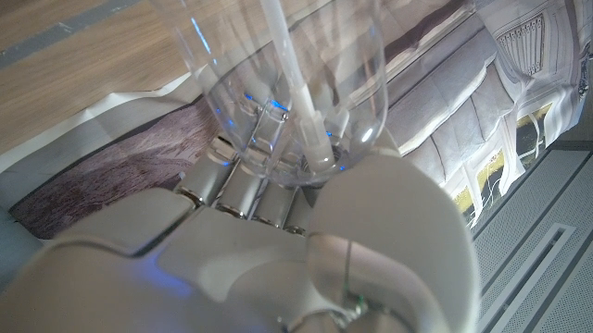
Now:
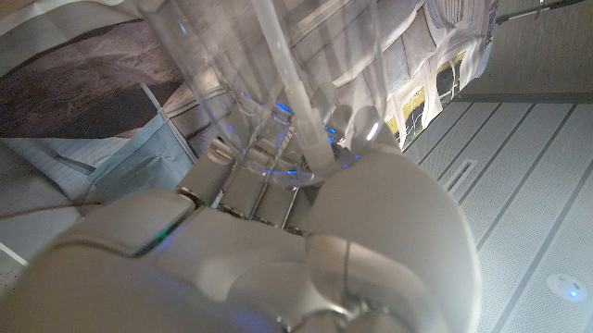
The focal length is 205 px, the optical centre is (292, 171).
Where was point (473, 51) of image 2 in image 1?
[562, 102]
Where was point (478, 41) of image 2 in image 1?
[568, 91]
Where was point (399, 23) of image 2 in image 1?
[468, 83]
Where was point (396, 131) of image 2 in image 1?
[470, 204]
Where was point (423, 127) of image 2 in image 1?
[502, 193]
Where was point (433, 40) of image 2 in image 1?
[509, 96]
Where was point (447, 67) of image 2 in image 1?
[527, 122]
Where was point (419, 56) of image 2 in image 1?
[493, 116]
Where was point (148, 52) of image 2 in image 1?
[192, 136]
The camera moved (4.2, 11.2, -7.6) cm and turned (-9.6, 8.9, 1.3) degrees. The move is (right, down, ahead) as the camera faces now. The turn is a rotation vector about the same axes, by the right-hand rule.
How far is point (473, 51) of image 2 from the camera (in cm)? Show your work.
In image 1: (562, 102)
Lens distortion: small, but non-square pixels can throw off triangulation
Estimated depth ≈ 92.3 cm
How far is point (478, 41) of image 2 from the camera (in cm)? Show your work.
In image 1: (568, 91)
Lens distortion: small, but non-square pixels can throw off triangulation
Estimated depth ≈ 90.9 cm
